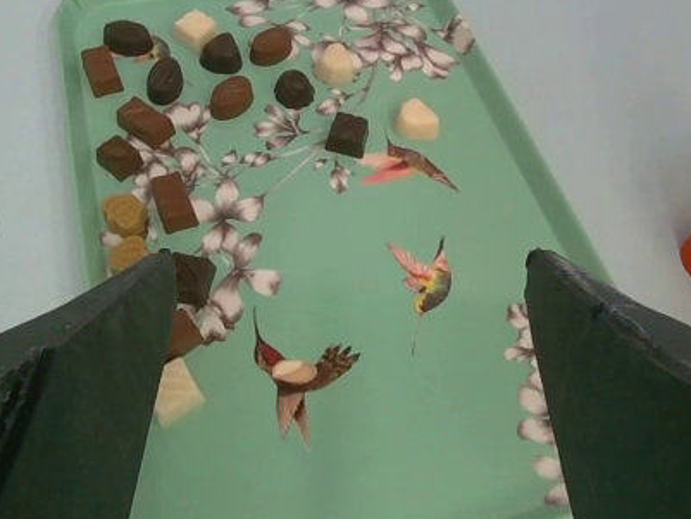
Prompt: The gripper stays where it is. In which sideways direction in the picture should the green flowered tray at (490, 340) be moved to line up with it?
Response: left

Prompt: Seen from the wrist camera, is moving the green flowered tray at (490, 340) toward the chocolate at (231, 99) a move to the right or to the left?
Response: left

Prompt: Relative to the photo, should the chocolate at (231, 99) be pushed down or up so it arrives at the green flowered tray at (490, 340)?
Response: down

